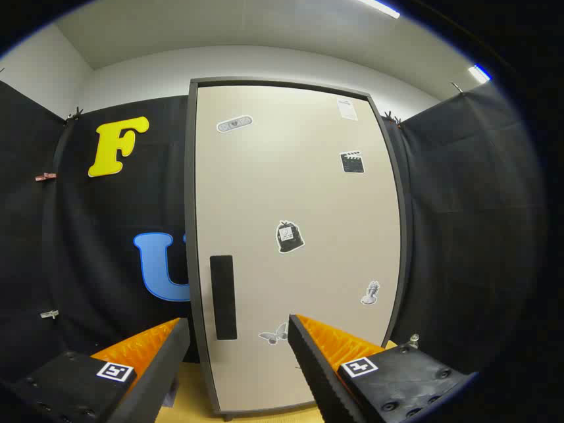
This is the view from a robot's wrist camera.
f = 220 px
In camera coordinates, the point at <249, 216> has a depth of 32 cm.
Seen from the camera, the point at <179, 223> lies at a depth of 71 cm.
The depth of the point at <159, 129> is 73 cm.
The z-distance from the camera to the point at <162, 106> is 74 cm.
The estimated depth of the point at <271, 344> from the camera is 30 cm.
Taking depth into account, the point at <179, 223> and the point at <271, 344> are 58 cm apart.
